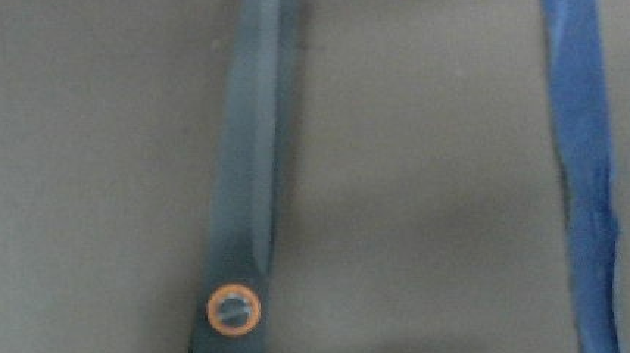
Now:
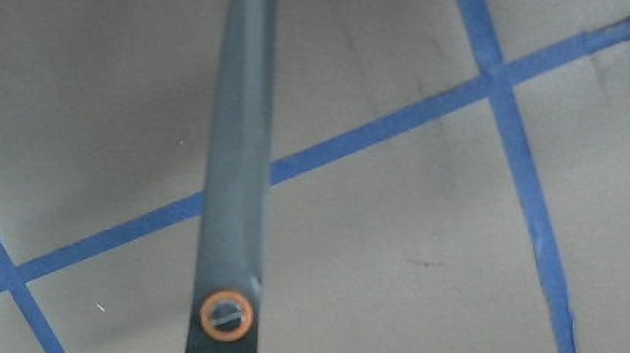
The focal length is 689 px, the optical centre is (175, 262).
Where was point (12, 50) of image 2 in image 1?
out of view
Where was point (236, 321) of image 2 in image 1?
moved
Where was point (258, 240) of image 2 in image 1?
moved
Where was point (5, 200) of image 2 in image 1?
out of view
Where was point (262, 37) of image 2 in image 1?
moved
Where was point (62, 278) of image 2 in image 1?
out of view
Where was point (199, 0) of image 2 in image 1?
out of view
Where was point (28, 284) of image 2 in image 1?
out of view
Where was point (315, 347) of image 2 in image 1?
[14, 249]
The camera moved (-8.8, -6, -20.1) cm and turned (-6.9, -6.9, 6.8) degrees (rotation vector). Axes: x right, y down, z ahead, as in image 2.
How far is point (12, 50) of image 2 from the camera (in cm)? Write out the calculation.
Same point in image 1: out of view, so can't triangulate
Depth ≈ 30.3 cm
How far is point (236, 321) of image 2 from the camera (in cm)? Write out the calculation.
Same point in image 1: it moved, so can't triangulate
Depth ≈ 14.4 cm
